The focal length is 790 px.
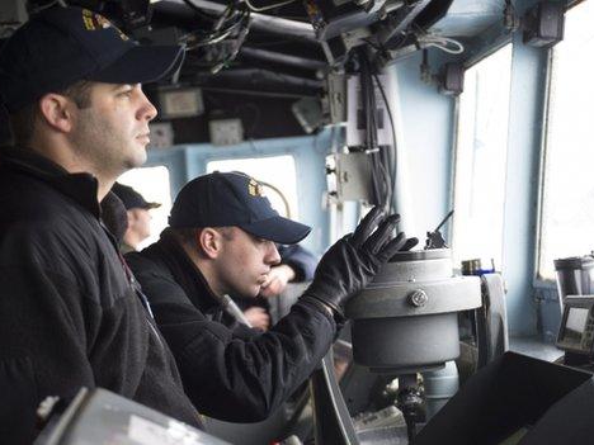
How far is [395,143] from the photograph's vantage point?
407cm

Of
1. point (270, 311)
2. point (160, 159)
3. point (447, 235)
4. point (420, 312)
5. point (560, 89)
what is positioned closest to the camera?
point (420, 312)

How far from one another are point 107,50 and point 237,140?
4.98 metres

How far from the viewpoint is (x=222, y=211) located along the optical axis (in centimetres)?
225

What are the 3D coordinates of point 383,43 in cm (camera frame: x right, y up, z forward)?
(40, 82, 359)

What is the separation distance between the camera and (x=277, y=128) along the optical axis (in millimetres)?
6680

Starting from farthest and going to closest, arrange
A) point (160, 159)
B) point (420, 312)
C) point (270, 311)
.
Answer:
point (160, 159), point (270, 311), point (420, 312)

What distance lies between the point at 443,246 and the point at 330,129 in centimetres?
453

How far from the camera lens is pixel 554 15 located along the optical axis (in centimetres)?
304

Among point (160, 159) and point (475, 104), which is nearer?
point (475, 104)

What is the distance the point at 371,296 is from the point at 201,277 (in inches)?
22.3

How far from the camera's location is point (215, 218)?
222 cm

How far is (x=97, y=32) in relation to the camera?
1.56 metres

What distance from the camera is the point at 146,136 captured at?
1.60 m

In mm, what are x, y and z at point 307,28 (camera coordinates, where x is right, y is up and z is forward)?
(58, 1040, 4213)

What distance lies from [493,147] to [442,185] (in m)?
0.64

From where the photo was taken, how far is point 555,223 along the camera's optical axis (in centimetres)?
337

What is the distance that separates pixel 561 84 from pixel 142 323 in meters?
2.40

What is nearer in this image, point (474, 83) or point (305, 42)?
point (474, 83)

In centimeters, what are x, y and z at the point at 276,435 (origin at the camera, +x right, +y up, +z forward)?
(-8, -85, 315)

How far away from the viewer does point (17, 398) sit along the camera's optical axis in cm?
118

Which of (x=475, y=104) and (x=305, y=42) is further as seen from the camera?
(x=305, y=42)

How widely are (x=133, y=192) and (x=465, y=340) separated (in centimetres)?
243
